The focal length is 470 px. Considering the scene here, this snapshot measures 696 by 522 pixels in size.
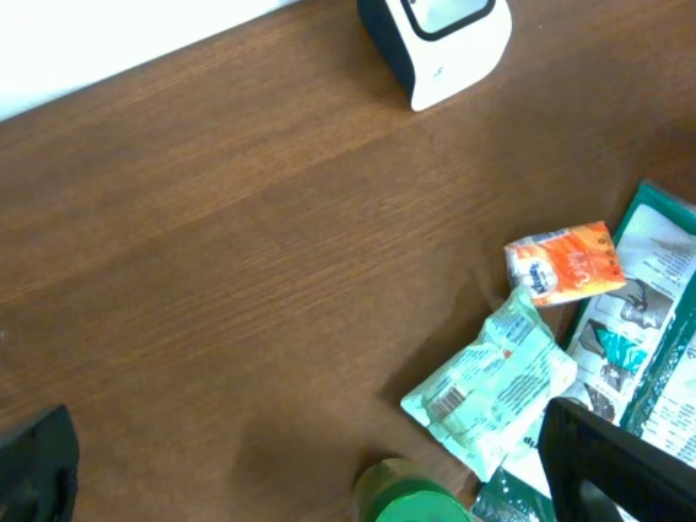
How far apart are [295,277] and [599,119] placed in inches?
11.98

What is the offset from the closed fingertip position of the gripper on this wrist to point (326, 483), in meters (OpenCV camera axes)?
(-0.008, 0.134, 0.258)

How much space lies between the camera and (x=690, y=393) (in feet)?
1.242

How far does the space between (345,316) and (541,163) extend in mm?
216

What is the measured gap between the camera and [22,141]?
1.243 feet

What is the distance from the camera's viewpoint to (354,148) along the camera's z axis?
1.330 feet

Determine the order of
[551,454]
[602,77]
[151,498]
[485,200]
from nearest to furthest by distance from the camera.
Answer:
[551,454], [151,498], [485,200], [602,77]

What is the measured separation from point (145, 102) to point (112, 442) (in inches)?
11.07

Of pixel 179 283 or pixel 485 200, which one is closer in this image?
pixel 179 283

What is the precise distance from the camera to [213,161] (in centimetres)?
39.1

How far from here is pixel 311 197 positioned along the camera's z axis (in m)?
0.393

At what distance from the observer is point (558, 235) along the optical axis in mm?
384

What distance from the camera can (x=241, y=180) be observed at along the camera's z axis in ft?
1.281

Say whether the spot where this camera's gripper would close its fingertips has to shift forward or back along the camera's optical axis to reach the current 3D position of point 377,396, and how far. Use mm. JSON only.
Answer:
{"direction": "forward", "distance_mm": 274}

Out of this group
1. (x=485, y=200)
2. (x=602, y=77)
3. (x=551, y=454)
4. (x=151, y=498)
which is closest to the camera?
(x=551, y=454)

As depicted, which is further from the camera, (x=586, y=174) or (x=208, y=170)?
(x=586, y=174)

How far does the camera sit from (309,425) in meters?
0.360

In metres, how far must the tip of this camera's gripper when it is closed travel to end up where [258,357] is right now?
0.281

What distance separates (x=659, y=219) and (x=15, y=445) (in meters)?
0.460

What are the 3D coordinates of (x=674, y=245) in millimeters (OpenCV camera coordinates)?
(264, -12, 400)

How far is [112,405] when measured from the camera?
0.347 m

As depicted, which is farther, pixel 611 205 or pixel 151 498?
pixel 611 205

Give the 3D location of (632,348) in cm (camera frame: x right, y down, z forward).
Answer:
(21.9, 6.8, 37.8)

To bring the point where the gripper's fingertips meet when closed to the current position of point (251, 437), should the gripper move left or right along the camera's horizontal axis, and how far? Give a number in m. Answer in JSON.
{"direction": "left", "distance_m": 0.066}

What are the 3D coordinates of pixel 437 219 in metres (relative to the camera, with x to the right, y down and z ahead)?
(0.073, -0.034, 0.400)

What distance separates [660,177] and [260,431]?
0.401 metres

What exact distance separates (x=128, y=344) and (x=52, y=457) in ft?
0.984
